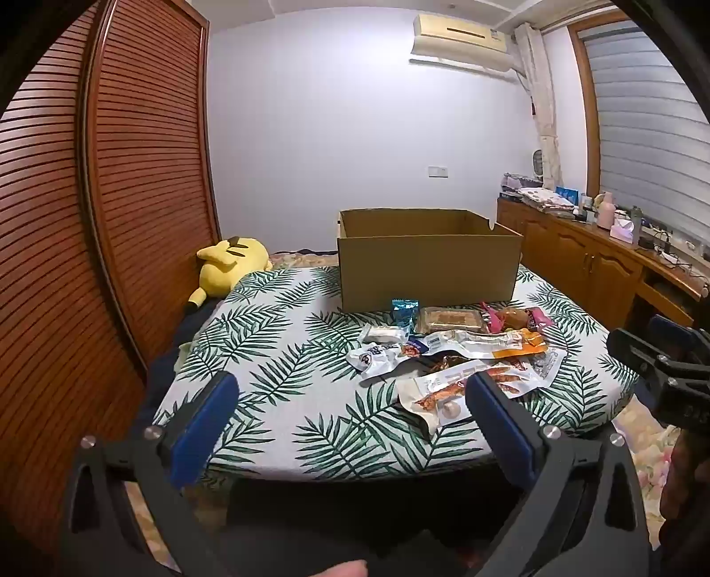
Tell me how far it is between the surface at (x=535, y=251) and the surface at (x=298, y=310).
Approximately 193 centimetres.
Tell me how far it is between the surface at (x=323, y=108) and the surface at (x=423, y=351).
Approximately 210 centimetres.
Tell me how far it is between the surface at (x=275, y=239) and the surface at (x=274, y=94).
Approximately 124 centimetres.
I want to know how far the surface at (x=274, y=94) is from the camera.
Approximately 165 centimetres.
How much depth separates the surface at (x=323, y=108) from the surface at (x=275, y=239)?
Approximately 47 centimetres.
